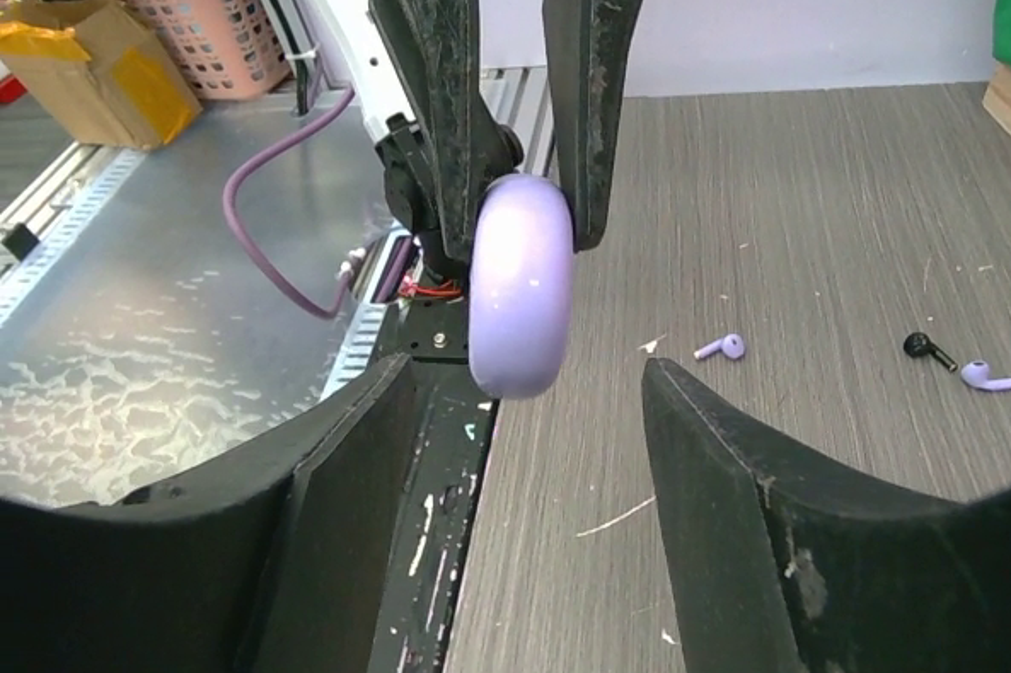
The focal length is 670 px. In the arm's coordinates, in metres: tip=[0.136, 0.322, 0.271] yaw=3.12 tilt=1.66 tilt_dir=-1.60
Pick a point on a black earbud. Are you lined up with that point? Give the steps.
Black earbud: at (918, 343)
Where the gripper would land, going straight down: (526, 370)
Error right in the picture ≈ 0.223 m
Error up in the picture ≈ 0.186 m
Picture right, in the arm's axes = (cos(yaw), sin(yaw)) = (cos(3.12), sin(3.12)) = (-1.000, 0.022)
Picture up, in the arm's axes = (-sin(yaw), cos(yaw)) = (-0.022, -1.000)
Move = error right × picture right + error up × picture up = 0.223 × (-1.000, 0.022) + 0.186 × (-0.022, -1.000) = (-0.227, -0.181) m
New position = tip + move = (0.136, 0.322) + (-0.227, -0.181) = (-0.091, 0.141) m
Distance to move = √((-0.227)² + (-0.181)²) = 0.290 m
Lined up (within 0.02 m)? 0.290 ≥ 0.02, so no
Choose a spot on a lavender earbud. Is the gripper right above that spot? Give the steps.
Lavender earbud: at (976, 372)
Where the gripper would land, going straight down: (526, 370)
Error right in the picture ≈ 0.247 m
Error up in the picture ≈ 0.158 m
Picture right, in the arm's axes = (cos(yaw), sin(yaw)) = (cos(3.12), sin(3.12)) = (-1.000, 0.022)
Picture up, in the arm's axes = (-sin(yaw), cos(yaw)) = (-0.022, -1.000)
Move = error right × picture right + error up × picture up = 0.247 × (-1.000, 0.022) + 0.158 × (-0.022, -1.000) = (-0.250, -0.153) m
New position = tip + move = (0.136, 0.322) + (-0.250, -0.153) = (-0.114, 0.169) m
Distance to move = √((-0.250)² + (-0.153)²) = 0.293 m
Lined up (within 0.02 m)? 0.293 ≥ 0.02, so no
